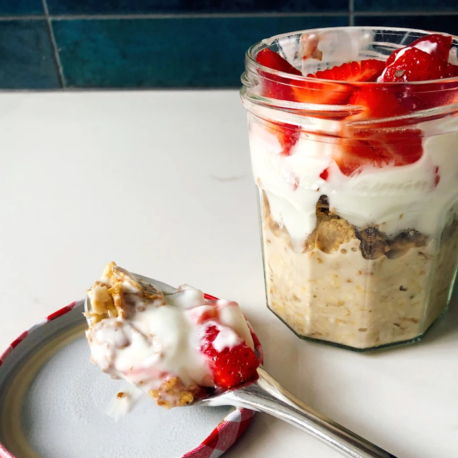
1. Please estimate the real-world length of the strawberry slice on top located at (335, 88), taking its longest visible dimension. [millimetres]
around 30mm
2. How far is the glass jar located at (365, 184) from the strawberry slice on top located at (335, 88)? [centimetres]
around 3.2cm
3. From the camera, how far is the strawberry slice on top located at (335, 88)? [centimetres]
around 28.2cm
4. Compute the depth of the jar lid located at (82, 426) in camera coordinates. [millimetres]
around 296mm
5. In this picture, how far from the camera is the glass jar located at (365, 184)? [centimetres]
around 29.1cm
